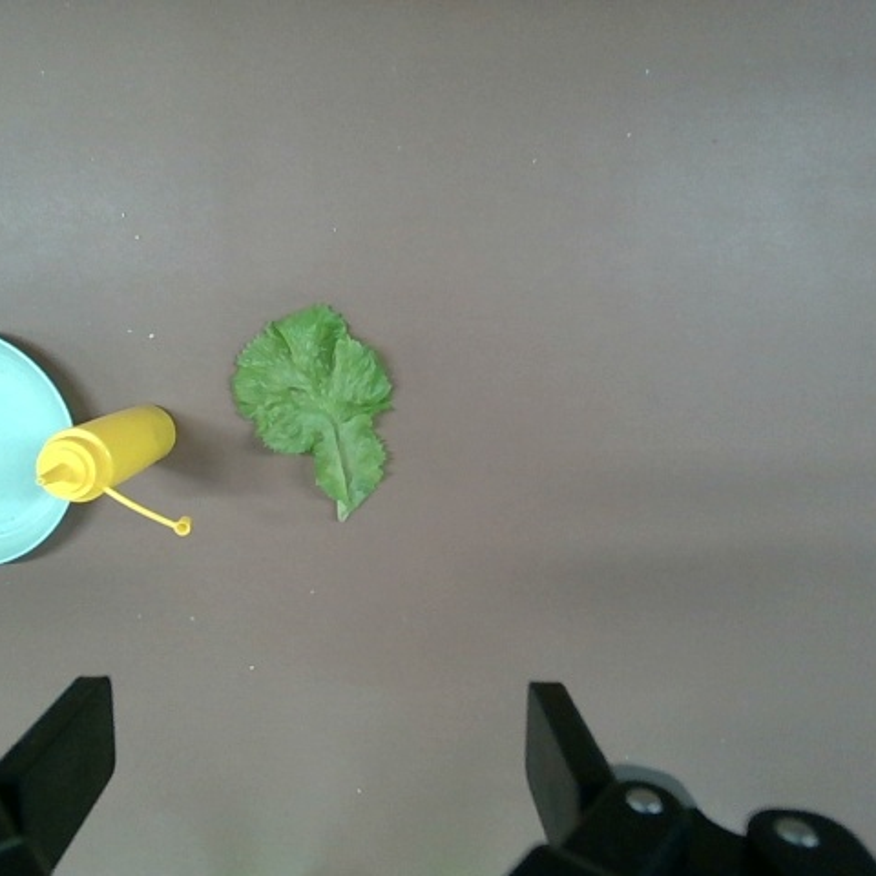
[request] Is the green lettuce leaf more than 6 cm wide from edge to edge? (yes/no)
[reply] Yes.
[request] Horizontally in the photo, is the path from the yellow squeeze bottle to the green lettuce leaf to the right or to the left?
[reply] Right.
